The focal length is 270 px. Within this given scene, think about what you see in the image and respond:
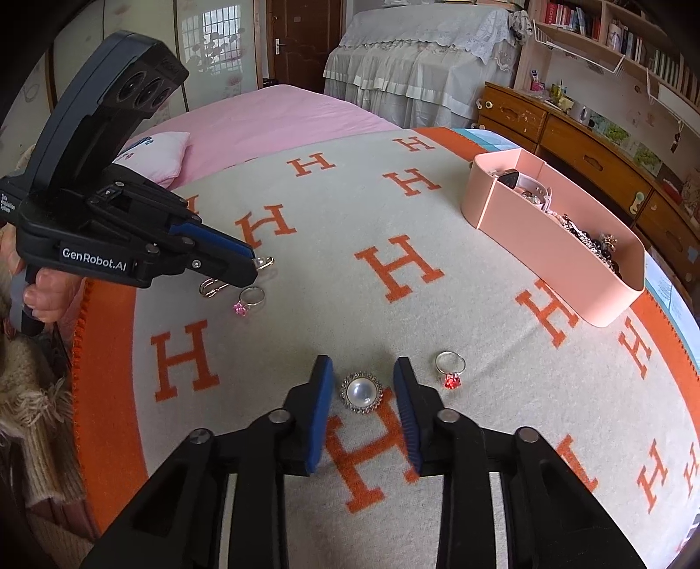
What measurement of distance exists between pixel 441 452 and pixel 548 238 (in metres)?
0.16

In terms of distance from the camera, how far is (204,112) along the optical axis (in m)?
1.05

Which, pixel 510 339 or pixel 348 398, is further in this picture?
pixel 510 339

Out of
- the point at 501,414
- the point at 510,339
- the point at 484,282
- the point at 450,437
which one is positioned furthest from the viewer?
the point at 484,282

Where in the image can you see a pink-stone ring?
[249,300]

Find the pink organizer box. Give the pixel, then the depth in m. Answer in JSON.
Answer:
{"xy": [546, 249], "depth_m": 0.157}

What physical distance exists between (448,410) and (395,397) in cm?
4.5

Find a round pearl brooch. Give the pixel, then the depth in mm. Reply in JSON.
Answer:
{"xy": [362, 390], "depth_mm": 120}

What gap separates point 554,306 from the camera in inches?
6.18

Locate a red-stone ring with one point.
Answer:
[450, 371]

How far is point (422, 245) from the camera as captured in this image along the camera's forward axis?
7.29 inches

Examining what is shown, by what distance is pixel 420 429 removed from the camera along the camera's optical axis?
0.243 feet

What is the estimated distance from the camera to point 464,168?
0.901 ft

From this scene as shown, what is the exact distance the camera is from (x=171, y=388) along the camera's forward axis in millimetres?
116

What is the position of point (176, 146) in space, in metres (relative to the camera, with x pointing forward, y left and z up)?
(0.519, 0.513, 0.424)

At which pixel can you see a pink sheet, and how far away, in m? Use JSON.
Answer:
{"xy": [271, 114], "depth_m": 0.835}

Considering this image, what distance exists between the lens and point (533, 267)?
6.84 inches

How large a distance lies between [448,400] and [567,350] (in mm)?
95

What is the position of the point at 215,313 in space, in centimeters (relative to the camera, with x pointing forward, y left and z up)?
(14.7, 9.0, -0.8)

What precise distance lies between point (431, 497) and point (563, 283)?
166 millimetres

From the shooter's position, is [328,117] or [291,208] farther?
[328,117]

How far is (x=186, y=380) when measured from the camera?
0.12m
